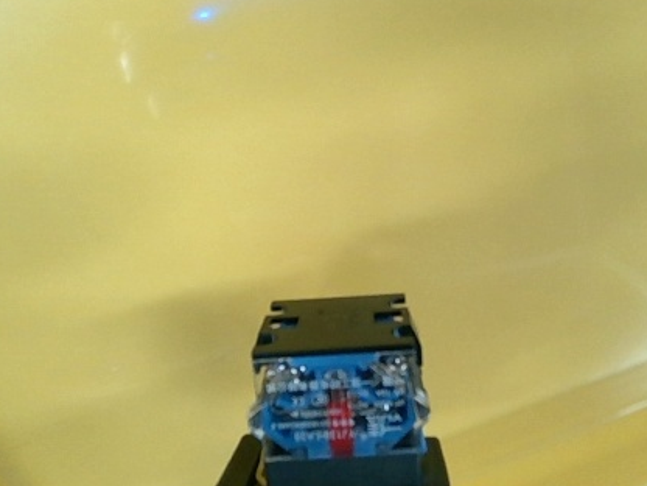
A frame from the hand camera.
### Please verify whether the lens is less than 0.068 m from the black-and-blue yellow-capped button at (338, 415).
no

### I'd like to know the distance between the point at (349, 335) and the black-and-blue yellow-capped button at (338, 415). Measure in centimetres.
~1.8 cm

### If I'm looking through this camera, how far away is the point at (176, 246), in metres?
Looks like 0.185 m.

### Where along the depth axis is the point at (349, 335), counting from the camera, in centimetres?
Estimated at 13.5 cm.

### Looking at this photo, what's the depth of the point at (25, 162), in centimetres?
About 17.1 cm.

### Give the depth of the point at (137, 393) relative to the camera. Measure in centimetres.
About 20.2 cm from the camera.

